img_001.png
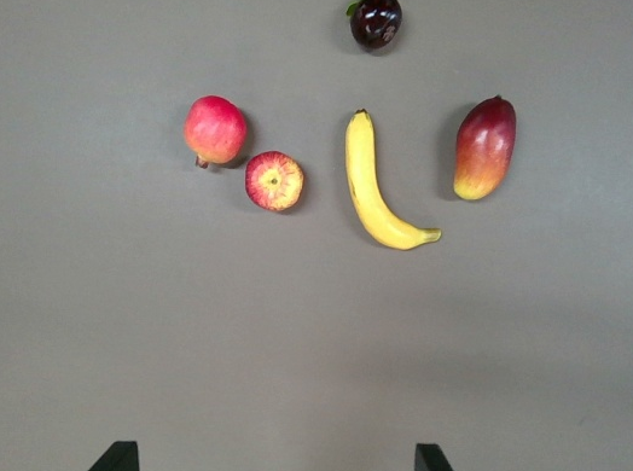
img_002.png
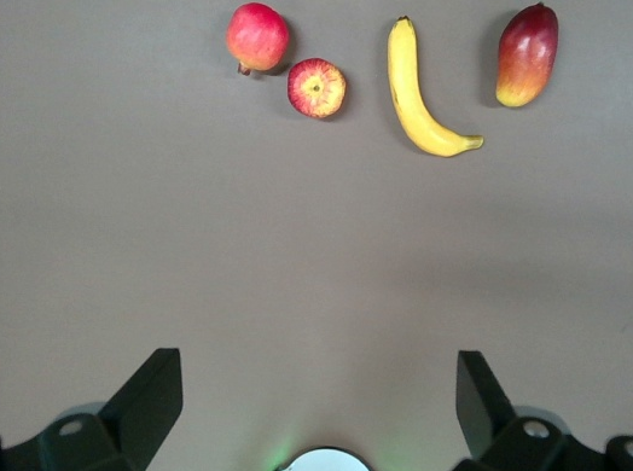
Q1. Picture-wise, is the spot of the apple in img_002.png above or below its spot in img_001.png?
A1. above

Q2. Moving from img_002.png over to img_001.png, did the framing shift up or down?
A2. up

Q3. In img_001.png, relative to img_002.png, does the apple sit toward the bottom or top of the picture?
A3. bottom

